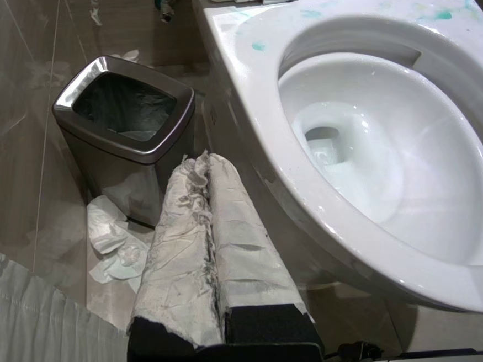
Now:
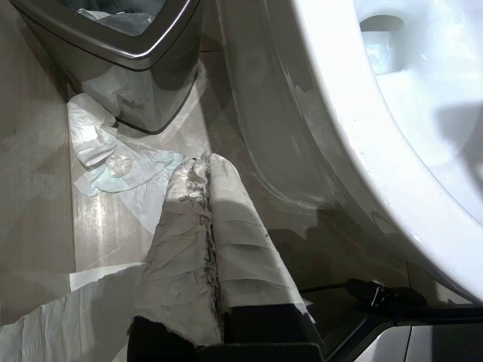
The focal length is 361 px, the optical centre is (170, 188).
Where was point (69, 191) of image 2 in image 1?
[84, 280]
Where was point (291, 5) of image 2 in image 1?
[242, 109]
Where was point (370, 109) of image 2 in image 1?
[298, 162]
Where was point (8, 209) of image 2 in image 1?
[40, 264]
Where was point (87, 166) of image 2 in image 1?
[101, 255]
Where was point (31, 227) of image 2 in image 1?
[54, 288]
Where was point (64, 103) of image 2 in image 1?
[85, 205]
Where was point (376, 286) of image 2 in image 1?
[361, 343]
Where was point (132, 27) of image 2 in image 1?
[142, 138]
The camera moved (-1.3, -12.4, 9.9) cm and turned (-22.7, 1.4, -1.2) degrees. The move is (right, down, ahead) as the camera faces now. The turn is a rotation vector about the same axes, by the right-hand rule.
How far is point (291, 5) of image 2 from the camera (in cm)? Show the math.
Same point in image 1: (242, 109)
Lens distortion: small
Without the rotation = (242, 109) rotated by (22.7, -1.4, 1.2) degrees = (249, -62)
Disparity in y = -62 − 5 = -67 px
Pixels from centre = -62 − 188 = -250 px
Depth = (focal length × move down − pixels from centre × move ahead) ÷ disparity = (361 × (-12.4) − (-250) × 9.9) ÷ (-67) = (-4476.4 − (-2475)) ÷ (-67) = -2001.4 ÷ (-67) = 29.9 cm
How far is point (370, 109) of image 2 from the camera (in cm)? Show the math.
Same point in image 1: (298, 162)
Lens distortion: small
Without the rotation = (298, 162) rotated by (22.7, -1.4, 1.2) degrees = (304, 10)
Disparity in y = 10 − 109 = -99 px
Pixels from centre = 10 − 188 = -178 px
Depth = (focal length × move down − pixels from centre × move ahead) ÷ disparity = (361 × (-12.4) − (-178) × 9.9) ÷ (-99) = (-4476.4 − (-1762.2)) ÷ (-99) = -2714.2 ÷ (-99) = 27.4 cm
